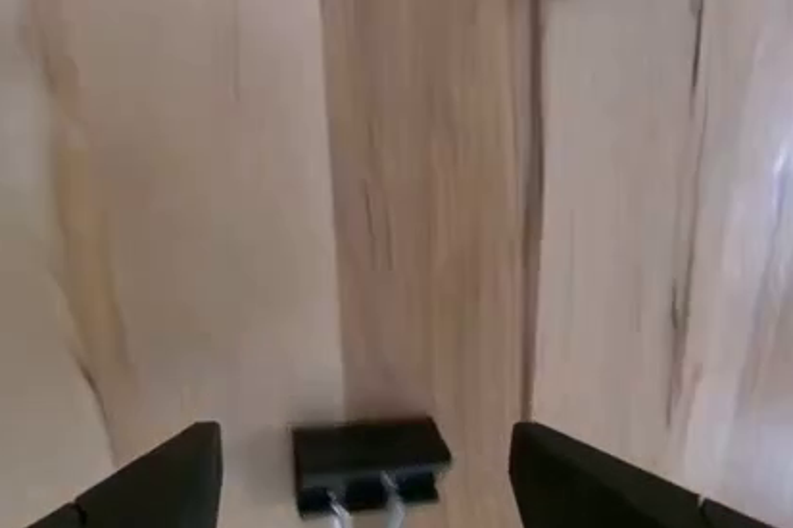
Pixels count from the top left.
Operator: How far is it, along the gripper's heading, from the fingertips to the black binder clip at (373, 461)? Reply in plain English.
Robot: Only counting the approach direction, the black binder clip at (373, 461) is forward of the fingertip plane by 23 millimeters.
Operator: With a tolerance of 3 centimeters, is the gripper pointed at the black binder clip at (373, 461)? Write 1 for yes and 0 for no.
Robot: 1
